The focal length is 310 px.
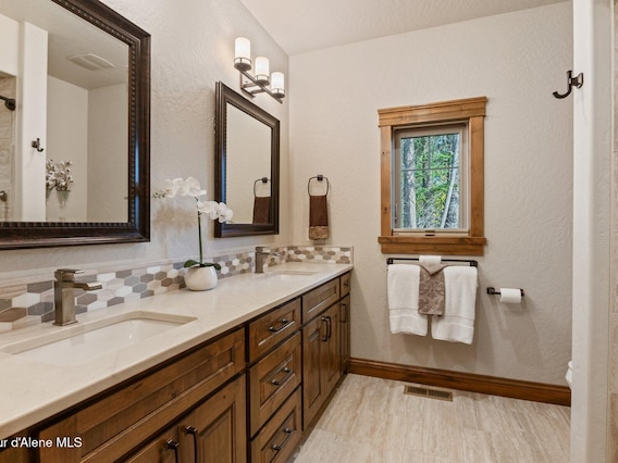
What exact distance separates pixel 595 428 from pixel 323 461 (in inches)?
45.5

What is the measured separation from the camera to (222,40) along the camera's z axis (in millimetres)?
1881

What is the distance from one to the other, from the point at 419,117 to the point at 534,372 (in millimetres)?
1973

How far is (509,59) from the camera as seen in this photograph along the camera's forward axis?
2.13 m

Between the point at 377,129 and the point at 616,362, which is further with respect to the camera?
the point at 377,129

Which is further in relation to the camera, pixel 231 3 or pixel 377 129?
pixel 377 129

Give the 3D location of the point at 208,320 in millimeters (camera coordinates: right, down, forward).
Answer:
(-324, 287, 1022)

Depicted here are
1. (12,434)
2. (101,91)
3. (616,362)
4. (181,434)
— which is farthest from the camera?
(101,91)

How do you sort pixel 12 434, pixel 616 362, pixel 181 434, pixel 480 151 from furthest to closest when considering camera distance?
pixel 480 151, pixel 616 362, pixel 181 434, pixel 12 434

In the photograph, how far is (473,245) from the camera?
220 centimetres

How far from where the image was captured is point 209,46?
1.77 metres

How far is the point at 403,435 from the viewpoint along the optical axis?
1.76m

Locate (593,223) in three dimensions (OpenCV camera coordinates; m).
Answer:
(0.97, -0.03, 1.04)

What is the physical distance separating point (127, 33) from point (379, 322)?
2320 mm

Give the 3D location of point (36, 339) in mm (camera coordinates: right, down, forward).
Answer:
(-755, 300, 892)

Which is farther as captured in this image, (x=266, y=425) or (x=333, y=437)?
(x=333, y=437)

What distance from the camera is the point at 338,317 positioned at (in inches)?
87.6

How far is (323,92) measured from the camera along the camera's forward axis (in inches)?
103

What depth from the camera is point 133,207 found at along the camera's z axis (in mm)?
1320

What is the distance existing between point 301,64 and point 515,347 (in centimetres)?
276

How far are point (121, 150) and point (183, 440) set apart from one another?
1.07 meters

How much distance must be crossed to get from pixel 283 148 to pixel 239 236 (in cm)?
99

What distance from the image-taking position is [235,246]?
2.01 m
